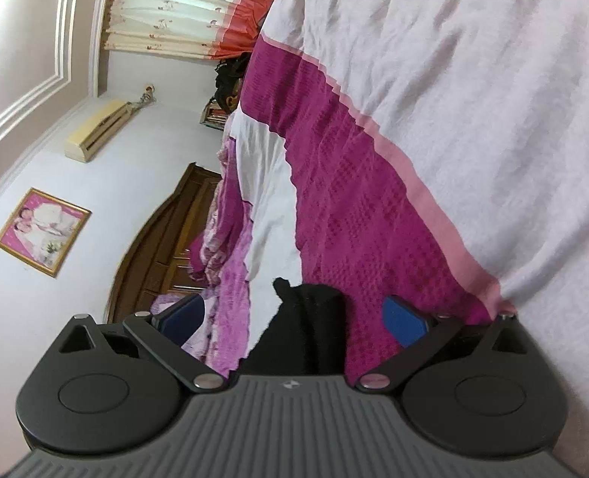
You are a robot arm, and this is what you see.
Q1. How much farther from the camera is the white wall located at x=117, y=154 than the dark wooden headboard located at x=158, y=240? Answer in cm.
A1. I'd say 31 cm.

Q2. dist the white wall located at x=117, y=154 to the dark wooden headboard located at x=158, y=240? Answer in cm.
A2. Somewhere around 104 cm.

Q3. Check whether the distance from the camera to the cream air conditioner located at x=98, y=134 exceeds 500 cm. (Y/N)
A3. N

